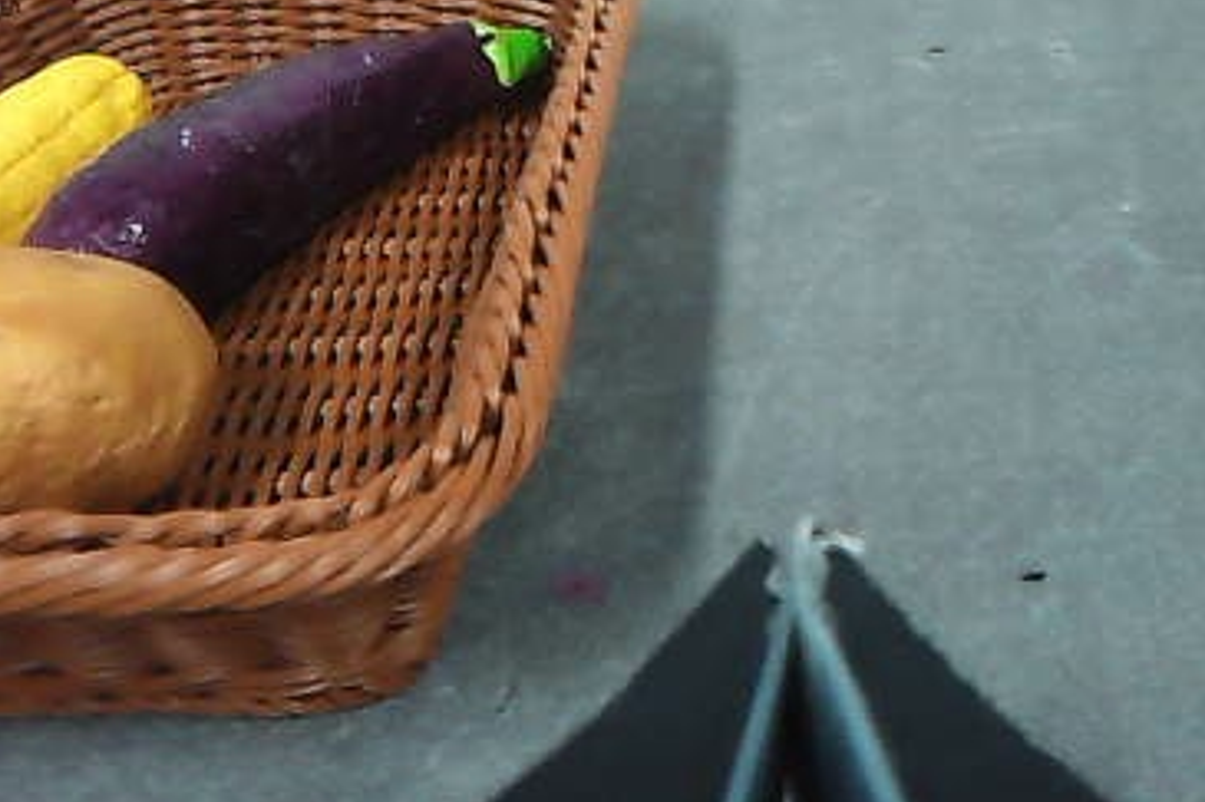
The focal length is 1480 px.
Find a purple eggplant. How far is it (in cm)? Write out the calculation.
Location: (216, 189)
Edge pixels: (243, 80), (338, 207)
Size in the image = √((338 - 243)² + (207 - 80)²) = 159 px
Physical size ≈ 3.7 cm
Depth = focal length · physical size / size in the image = 1480 · 3.7 / 159 = 34.4 cm
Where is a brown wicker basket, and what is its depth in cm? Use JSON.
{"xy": [394, 358], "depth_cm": 33.8}
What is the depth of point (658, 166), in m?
0.433
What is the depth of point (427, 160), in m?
0.412
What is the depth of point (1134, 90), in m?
0.464
